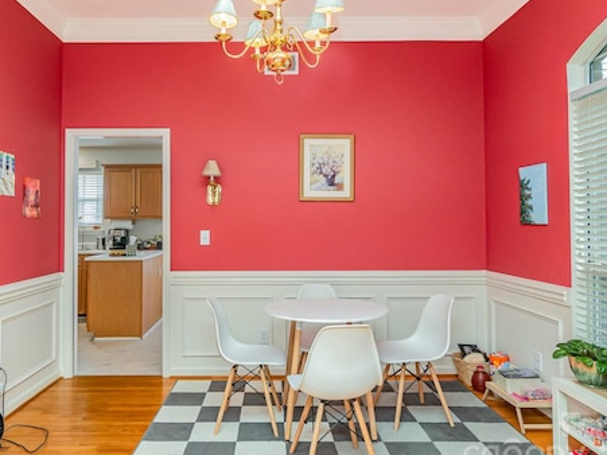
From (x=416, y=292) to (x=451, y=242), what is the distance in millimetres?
529

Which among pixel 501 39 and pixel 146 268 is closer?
pixel 501 39

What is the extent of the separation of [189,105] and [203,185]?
0.70 m

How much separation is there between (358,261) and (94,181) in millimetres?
4985

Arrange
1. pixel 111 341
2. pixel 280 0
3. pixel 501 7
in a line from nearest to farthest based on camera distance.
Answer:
pixel 280 0
pixel 501 7
pixel 111 341

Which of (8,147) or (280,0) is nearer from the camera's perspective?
(280,0)

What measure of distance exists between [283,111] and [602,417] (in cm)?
296

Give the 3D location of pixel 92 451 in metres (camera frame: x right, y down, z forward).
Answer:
(-1.22, 1.29, 2.53)

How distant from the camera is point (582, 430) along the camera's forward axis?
8.06 ft

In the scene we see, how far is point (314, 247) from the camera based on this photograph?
3.86m

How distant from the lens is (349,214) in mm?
3872

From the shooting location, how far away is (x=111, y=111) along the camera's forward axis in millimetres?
3689

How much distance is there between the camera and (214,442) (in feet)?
8.66

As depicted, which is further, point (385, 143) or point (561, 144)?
point (385, 143)

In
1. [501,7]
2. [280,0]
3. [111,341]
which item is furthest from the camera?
[111,341]

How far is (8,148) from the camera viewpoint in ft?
9.46

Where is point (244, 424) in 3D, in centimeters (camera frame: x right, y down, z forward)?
(-39, 126, 287)

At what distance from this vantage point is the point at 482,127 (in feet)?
13.0

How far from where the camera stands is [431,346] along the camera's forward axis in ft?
10.2

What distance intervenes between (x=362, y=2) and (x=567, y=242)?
7.53ft

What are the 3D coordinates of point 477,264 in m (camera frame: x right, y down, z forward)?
(1.49, 0.31, 3.97)

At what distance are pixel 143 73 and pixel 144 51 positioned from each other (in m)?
0.19

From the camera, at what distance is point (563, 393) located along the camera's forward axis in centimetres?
256
